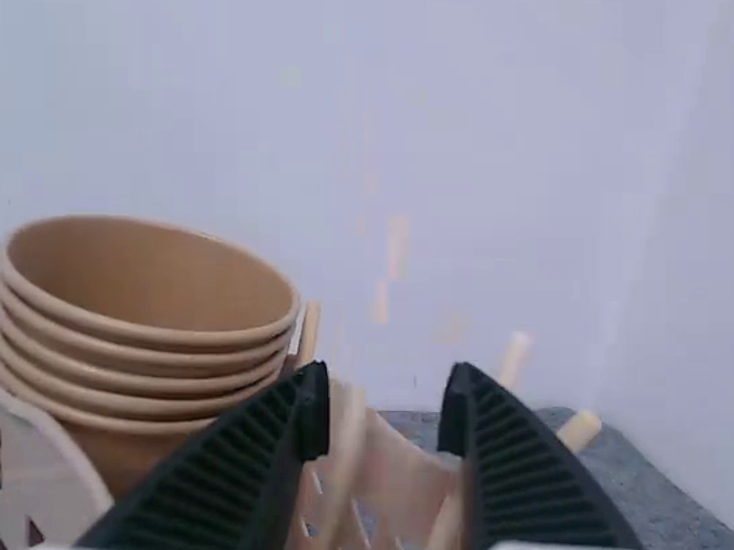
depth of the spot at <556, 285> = 22 inches
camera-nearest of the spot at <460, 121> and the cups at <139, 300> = the cups at <139, 300>
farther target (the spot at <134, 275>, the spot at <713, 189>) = the spot at <713, 189>
